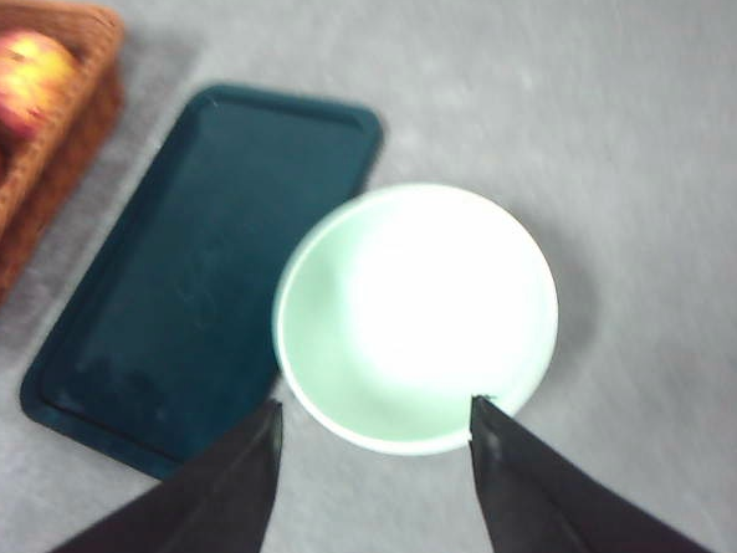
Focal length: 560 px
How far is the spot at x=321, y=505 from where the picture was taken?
0.300 meters
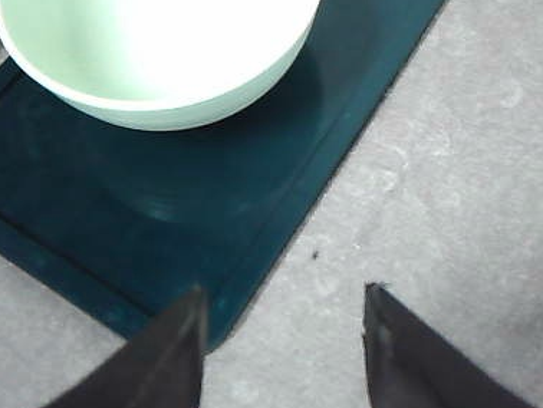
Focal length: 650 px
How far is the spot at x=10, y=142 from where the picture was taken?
0.300 meters
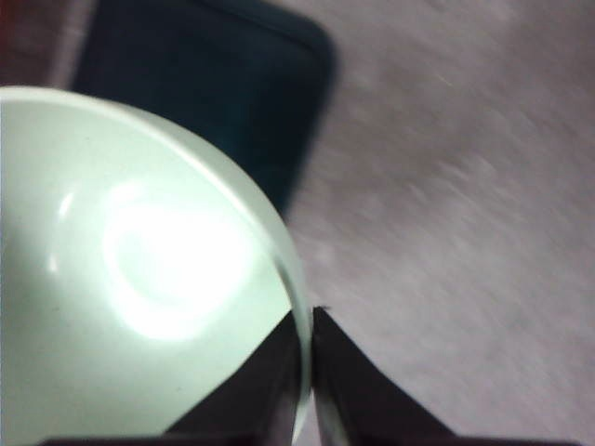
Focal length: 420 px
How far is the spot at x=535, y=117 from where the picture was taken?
0.254 meters
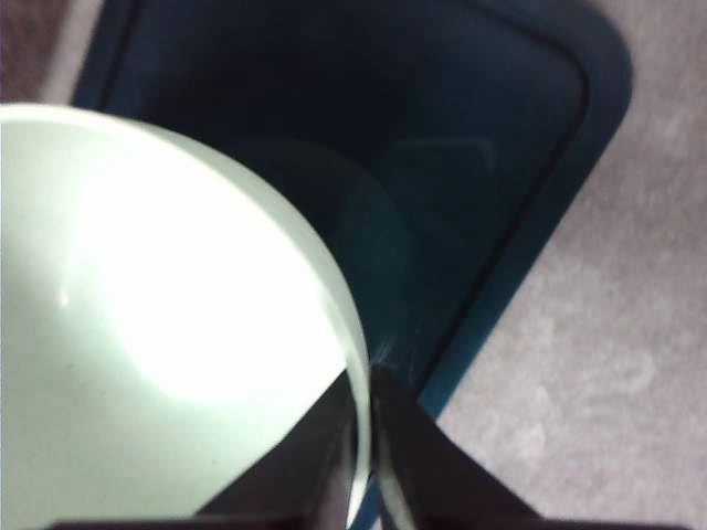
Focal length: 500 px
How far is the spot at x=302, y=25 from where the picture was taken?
0.158 meters
